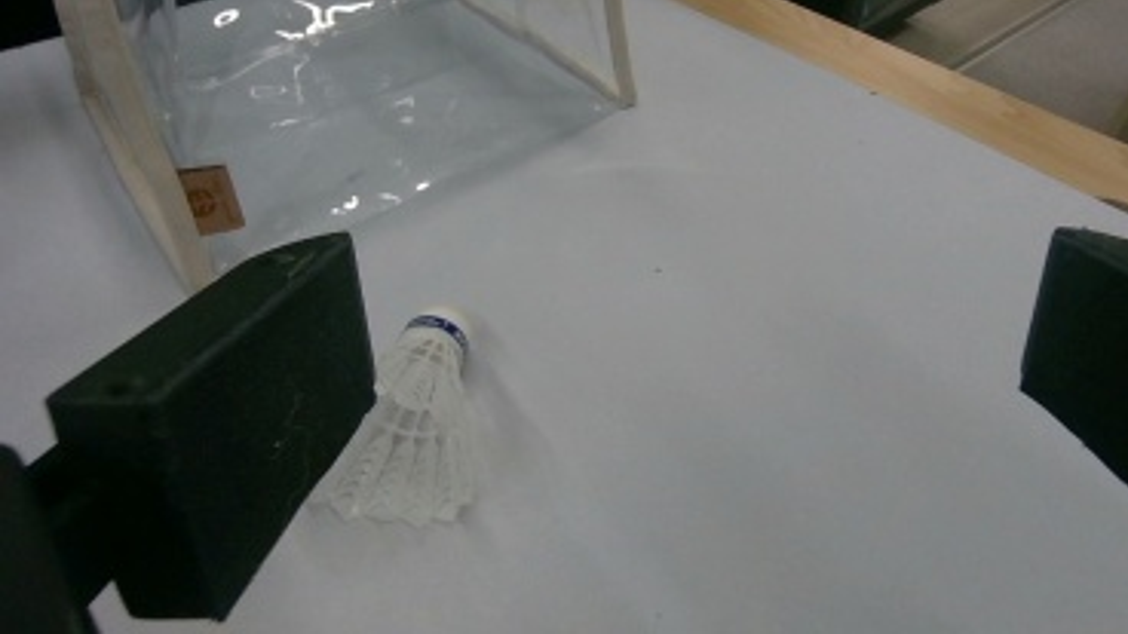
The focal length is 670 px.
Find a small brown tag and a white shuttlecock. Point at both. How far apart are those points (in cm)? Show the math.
Small brown tag: at (209, 200), depth ≈ 27.4 cm
White shuttlecock: at (406, 427), depth ≈ 24.8 cm
Offset in the image plane ≈ 12.6 cm
Depth offset = 27.4 - 24.8 = 2.6 cm
Distance = √(offset in the image plane² + depth offset²) = √(12.6² + 2.6²) = 12.9 cm
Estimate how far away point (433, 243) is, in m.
0.318
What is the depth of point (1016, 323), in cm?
28.8
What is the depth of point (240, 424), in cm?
6.3
